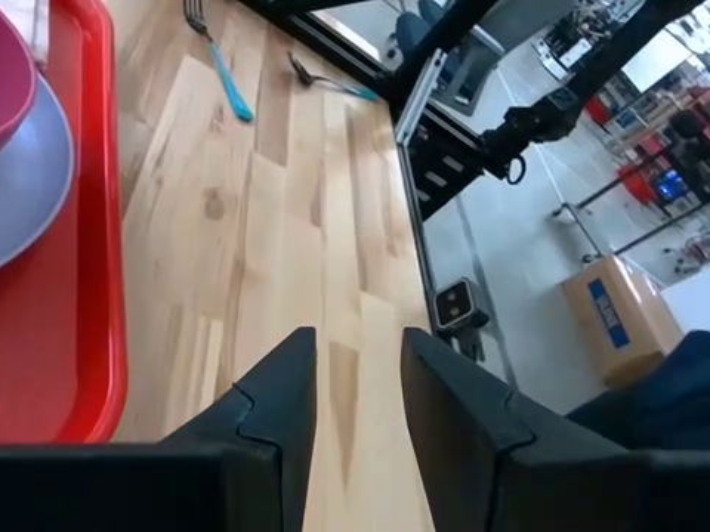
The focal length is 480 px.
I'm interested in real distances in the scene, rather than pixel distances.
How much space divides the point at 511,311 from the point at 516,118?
1985 mm

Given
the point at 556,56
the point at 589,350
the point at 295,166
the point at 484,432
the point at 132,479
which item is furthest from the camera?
the point at 556,56

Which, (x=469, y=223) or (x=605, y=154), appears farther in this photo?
(x=605, y=154)

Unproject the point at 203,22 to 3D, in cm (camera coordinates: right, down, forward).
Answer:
(-18.1, -29.0, 55.8)

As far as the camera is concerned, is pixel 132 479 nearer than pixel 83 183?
Yes

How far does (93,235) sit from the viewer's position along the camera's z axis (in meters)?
0.298

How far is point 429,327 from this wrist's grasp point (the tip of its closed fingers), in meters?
0.408

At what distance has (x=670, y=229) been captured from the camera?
4290mm

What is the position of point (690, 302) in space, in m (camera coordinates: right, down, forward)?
(2.295, 0.250, 3.434)

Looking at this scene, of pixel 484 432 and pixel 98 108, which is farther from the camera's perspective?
pixel 98 108

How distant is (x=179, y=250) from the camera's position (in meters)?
0.354

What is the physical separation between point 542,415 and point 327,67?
0.729 meters

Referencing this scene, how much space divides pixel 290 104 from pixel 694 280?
3.801m

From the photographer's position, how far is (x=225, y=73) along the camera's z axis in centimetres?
53.1

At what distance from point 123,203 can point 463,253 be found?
2.493 m

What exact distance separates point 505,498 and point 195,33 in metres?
0.598

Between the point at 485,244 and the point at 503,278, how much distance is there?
0.242 metres

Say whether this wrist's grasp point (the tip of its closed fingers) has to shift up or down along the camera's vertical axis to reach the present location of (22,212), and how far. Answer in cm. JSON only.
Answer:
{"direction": "up", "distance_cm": 5.2}

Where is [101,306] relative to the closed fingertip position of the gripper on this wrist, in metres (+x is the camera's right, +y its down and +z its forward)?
(-0.151, 0.004, 0.161)

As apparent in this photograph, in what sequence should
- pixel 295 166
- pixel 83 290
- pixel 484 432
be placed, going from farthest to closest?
pixel 295 166, pixel 83 290, pixel 484 432

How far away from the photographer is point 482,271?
108.44 inches

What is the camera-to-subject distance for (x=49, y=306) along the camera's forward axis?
26.6cm

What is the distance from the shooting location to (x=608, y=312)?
3.050m

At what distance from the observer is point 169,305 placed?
32.2 centimetres

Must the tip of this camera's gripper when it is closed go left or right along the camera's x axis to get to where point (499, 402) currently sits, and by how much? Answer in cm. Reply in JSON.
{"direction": "right", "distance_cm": 1.9}

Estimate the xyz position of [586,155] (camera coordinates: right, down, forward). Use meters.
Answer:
(2.399, -1.147, 5.156)

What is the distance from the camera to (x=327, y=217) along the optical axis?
502mm
